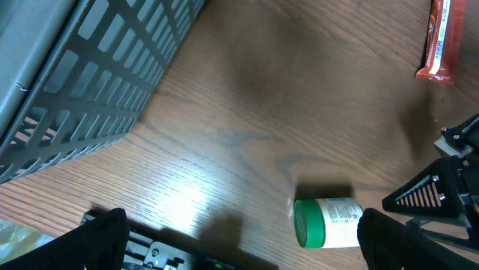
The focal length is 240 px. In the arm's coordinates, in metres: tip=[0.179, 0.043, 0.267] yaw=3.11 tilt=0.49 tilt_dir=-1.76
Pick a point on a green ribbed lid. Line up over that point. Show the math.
Green ribbed lid: at (308, 214)
Going straight down, the gripper lands at: (225, 162)
Gap right in the image ≈ 0.110 m
Gap up in the image ≈ -0.063 m
Image right, in the arm's axes = (cos(yaw), sin(yaw)) = (cos(3.11), sin(3.11)) = (-1.000, 0.032)
Image up, in the arm's axes = (-sin(yaw), cos(yaw)) = (-0.032, -1.000)
Move = gap right * image right + gap up * image up = 0.110 * (-1.000, 0.032) + (-0.063) * (-0.032, -1.000) = (-0.108, 0.067) m
Goal = tip + move = (0.179, 0.043) + (-0.108, 0.067) = (0.071, 0.110) m
Length of the move = sqrt((-0.108)^2 + 0.067^2) = 0.127 m
Already lined up (within 0.02 m)? 0.127 >= 0.02, so no
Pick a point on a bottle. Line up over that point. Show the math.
Bottle: at (326, 217)
Going straight down, the gripper lands at: (225, 162)
Gap right in the image ≈ 0.130 m
Gap up in the image ≈ -0.064 m
Image right, in the arm's axes = (cos(yaw), sin(yaw)) = (cos(3.11), sin(3.11)) = (-1.000, 0.032)
Image up, in the arm's axes = (-sin(yaw), cos(yaw)) = (-0.032, -1.000)
Move = gap right * image right + gap up * image up = 0.130 * (-1.000, 0.032) + (-0.064) * (-0.032, -1.000) = (-0.128, 0.068) m
Goal = tip + move = (0.179, 0.043) + (-0.128, 0.068) = (0.051, 0.111) m
Length of the move = sqrt((-0.128)^2 + 0.068^2) = 0.145 m
Already lined up (within 0.02 m)? 0.145 >= 0.02, so no
